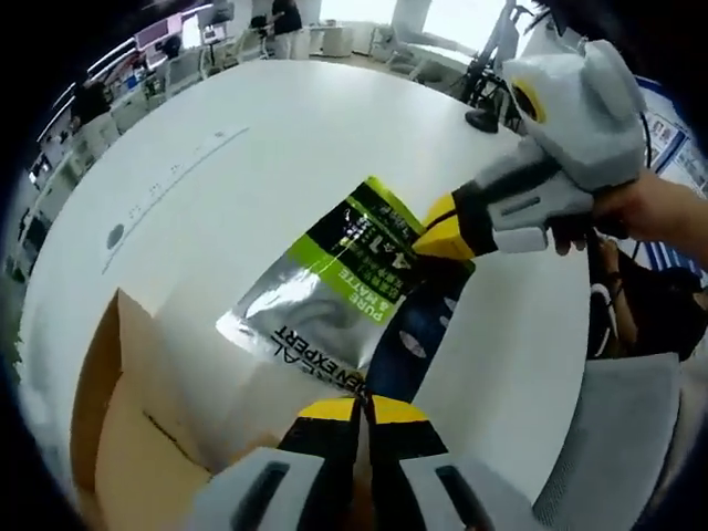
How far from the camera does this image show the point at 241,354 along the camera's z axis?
14.8 centimetres

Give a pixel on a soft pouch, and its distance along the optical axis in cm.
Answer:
(332, 283), 14.4 cm

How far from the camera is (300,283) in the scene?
0.463ft

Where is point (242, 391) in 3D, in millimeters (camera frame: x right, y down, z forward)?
(-87, 74, 138)

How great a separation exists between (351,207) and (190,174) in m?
0.235

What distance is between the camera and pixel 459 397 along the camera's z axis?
0.155 meters

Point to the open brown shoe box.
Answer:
[122,420]

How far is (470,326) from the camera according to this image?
0.179 m

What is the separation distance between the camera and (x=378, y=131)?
27.4cm

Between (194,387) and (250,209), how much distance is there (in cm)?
16.7

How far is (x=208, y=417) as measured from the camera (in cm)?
12.5

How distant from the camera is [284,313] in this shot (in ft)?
0.448

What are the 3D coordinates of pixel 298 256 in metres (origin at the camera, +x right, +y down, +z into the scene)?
(-0.043, -0.020, 0.145)

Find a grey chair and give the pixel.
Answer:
(621, 444)

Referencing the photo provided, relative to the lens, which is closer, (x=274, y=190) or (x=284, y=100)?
(x=274, y=190)

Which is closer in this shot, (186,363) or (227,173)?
(186,363)

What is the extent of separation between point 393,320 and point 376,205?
0.085 m

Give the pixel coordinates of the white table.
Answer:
(254, 155)

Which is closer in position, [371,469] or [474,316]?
[371,469]

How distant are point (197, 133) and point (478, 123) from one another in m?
0.515

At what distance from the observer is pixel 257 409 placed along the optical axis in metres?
0.135
